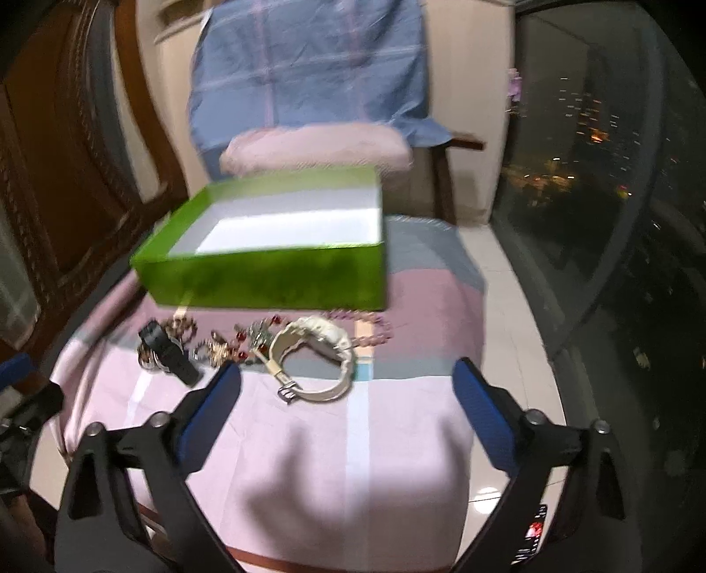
Is the distance from the camera to the spot at pixel (568, 398) smaller than the distance from the camera to the cream watch at (316, 362)? Answer yes or no.

no

What's the depth to the spot at pixel (177, 94)? Reply in plain English.

Approximately 859 millimeters.

How far is the black watch at (168, 353) from where the picture was taken? Reply in plain English.

Depth: 172 millimeters.

Looking at this photo, what's the depth of the spot at pixel (147, 316)? Reply in plain English.

That's 262 millimeters.

From the camera, how far is the spot at pixel (164, 90)? Reply in plain English.

833 millimeters from the camera.

the camera and the spot at pixel (300, 289) less than 170 millimeters apart? Answer yes or no.

no

